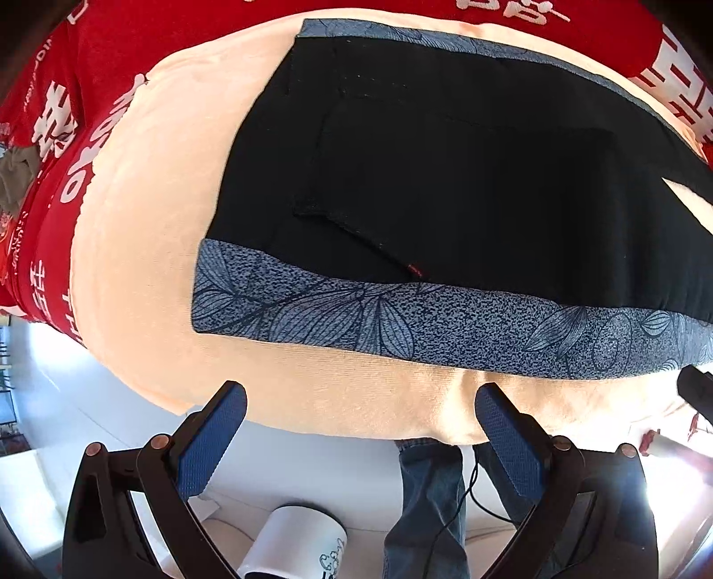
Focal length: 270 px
State how much farther from the camera the surface at (142,417) is than the surface at (543,236). Measure in inches. Round it. 20 inches
between the surface at (404,233) and the surface at (180,150) which is further from camera the surface at (180,150)
What depth would a depth sensor at the camera report for the surface at (297,276) in inches? Round it. 7 inches
Identify the one closer to the camera: the surface at (380,459) or the surface at (589,296). the surface at (589,296)
Checking: how far is the surface at (180,150) from the surface at (543,236) in inches? Round it. 14 inches
The surface at (589,296) from the surface at (404,233), distance in inches? Round it. 6 inches
